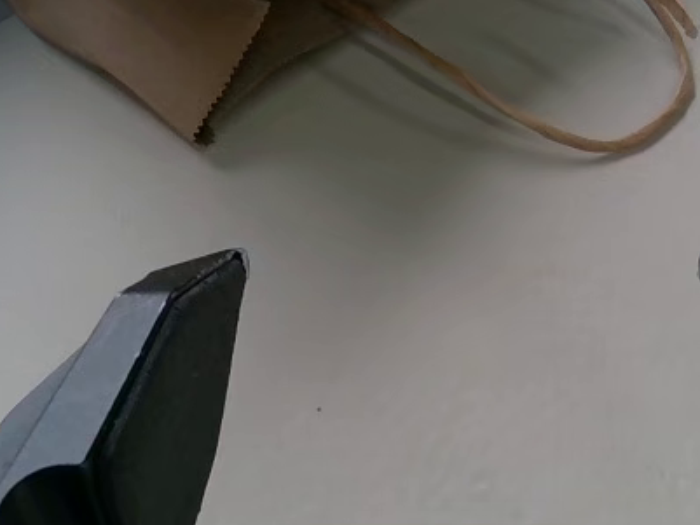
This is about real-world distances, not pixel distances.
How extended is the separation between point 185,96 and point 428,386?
0.101 meters

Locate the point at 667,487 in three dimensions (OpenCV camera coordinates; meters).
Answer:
(0.062, 0.044, 0.129)

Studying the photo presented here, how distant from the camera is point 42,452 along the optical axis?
64 millimetres

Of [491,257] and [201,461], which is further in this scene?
[491,257]

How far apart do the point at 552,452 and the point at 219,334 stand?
76 mm

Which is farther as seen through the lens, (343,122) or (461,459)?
(343,122)

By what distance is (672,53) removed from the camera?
0.198m

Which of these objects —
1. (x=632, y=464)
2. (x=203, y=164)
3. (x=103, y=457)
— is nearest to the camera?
(x=103, y=457)

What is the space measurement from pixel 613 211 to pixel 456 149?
4.5cm

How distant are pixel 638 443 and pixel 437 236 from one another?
0.215 feet

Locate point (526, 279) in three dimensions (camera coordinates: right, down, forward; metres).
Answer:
(0.041, 0.004, 0.157)

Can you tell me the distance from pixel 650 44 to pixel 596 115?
0.037m

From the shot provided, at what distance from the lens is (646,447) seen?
0.134 meters

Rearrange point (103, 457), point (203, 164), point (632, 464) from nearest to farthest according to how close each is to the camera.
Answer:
point (103, 457) < point (632, 464) < point (203, 164)

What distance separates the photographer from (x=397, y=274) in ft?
0.525

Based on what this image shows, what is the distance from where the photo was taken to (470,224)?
0.553 feet

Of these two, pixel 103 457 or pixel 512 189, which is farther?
pixel 512 189

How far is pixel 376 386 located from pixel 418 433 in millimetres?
13

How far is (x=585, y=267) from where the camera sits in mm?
158

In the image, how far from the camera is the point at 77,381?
71 millimetres

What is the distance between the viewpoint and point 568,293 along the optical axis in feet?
0.506

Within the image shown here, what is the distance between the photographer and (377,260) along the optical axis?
0.163 metres

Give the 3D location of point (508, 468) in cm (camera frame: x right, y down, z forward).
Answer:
(3.1, 4.1, 13.4)
